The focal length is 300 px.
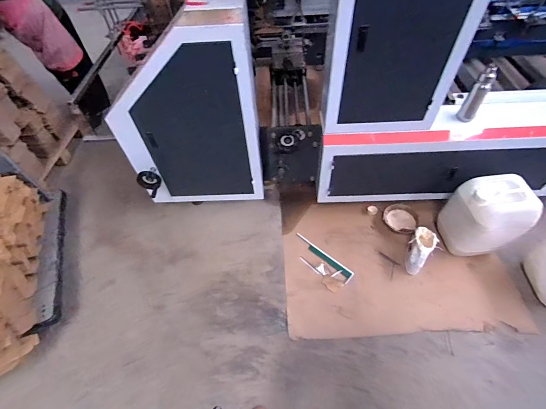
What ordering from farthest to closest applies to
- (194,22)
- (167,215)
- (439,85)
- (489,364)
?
(167,215) > (489,364) > (439,85) > (194,22)

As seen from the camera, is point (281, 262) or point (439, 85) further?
point (281, 262)

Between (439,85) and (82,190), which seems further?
(82,190)

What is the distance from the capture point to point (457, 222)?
5.536 ft

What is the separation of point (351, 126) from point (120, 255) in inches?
59.59

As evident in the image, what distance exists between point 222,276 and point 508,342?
149.7 cm

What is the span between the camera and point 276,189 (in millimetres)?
2016

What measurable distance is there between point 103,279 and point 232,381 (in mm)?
924

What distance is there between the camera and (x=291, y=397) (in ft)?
4.461

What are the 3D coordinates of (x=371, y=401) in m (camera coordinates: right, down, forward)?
(0.438, 0.877, 1.321)

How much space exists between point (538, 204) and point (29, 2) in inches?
123.73

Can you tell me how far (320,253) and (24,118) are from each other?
6.974 ft

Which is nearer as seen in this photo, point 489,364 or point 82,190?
point 489,364

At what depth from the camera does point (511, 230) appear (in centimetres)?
153.3

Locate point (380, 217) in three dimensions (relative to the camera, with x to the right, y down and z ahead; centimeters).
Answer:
(68.3, 8.3, 189.1)

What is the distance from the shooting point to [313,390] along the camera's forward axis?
1372mm

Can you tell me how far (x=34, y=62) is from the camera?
2108 mm

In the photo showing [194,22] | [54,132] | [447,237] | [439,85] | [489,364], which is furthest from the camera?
[54,132]

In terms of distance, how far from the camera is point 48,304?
1.470 m

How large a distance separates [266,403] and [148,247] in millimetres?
1090

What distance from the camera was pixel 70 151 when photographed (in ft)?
7.480

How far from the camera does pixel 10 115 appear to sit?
1863 millimetres

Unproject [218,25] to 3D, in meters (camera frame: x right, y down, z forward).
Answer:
(-0.192, -0.624, 1.038)
